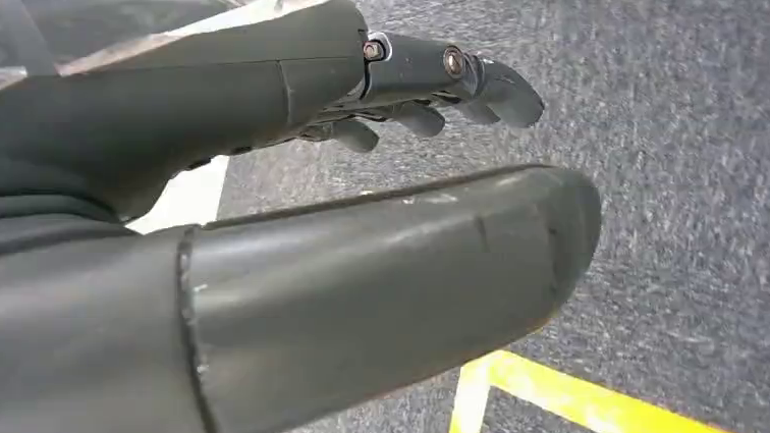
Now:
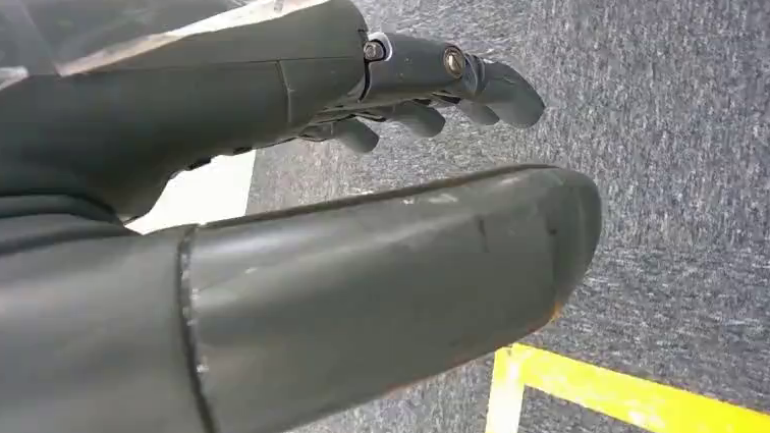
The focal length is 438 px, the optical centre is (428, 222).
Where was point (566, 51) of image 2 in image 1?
[553, 62]
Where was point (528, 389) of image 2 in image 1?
[493, 389]
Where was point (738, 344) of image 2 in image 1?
[691, 361]
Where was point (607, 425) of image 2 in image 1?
[566, 428]
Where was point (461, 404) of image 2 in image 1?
[428, 400]
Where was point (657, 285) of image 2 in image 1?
[622, 299]
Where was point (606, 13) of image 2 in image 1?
[594, 29]
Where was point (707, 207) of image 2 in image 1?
[674, 228]
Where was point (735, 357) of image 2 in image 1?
[688, 372]
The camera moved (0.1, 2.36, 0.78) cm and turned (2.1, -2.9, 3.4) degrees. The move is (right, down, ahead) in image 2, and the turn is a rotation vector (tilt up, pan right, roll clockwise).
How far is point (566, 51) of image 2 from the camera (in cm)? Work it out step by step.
In image 1: (553, 62)
Lens distortion: small
Corrected for the turn = (553, 62) rotated by (-2.1, 2.9, -3.4) degrees = (566, 70)
Parallax in y = 70 − 51 = 19 px
Pixels from centre = 70 − 222 = -152 px
Depth = (focal length × move down − pixels from centre × move ahead) / parallax = (438 × 2.36 − (-152) × 0.78) / 19 = (1033.68 − (-118.56)) / 19 = 1152.24 / 19 = 60.6 cm
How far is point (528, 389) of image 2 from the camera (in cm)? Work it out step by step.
In image 1: (493, 389)
Lens distortion: small
Corrected for the turn = (493, 389) rotated by (-2.1, 2.9, -3.4) degrees = (528, 404)
Parallax in y = 404 − 389 = 15 px
Pixels from centre = 404 − 222 = 182 px
Depth = (focal length × move down − pixels from centre × move ahead) / parallax = (438 × 2.36 − 182 × 0.78) / 15 = (1033.68 − 141.96) / 15 = 891.72 / 15 = 59.4 cm
